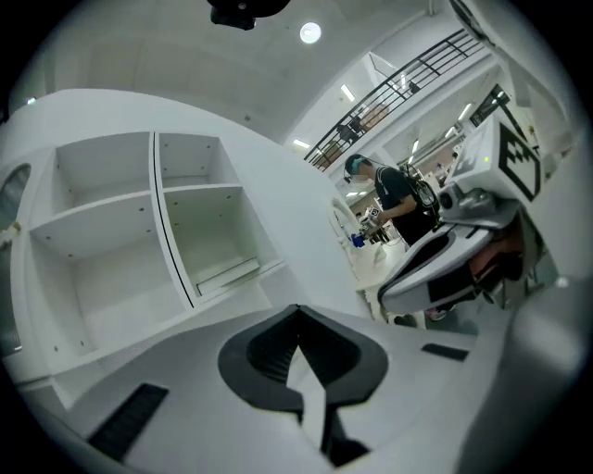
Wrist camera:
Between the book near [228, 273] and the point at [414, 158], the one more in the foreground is the book near [228, 273].
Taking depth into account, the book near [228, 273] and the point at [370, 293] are 112.3 cm apart.
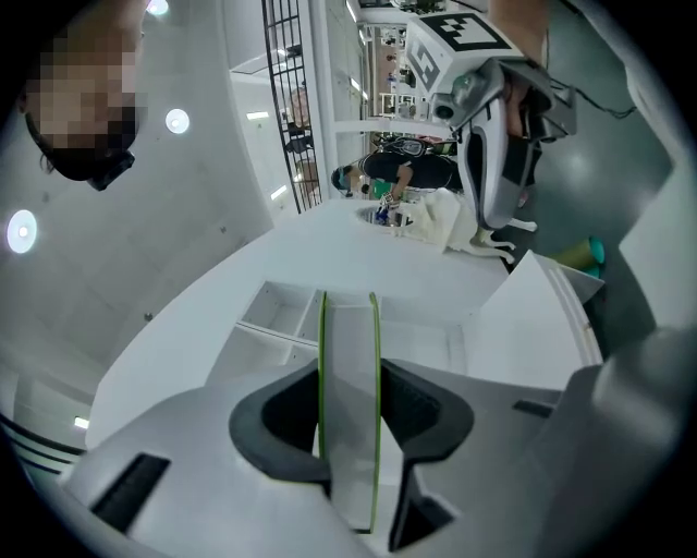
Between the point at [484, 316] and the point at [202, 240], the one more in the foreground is the point at [484, 316].
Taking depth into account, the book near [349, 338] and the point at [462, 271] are 138.4 cm apart.
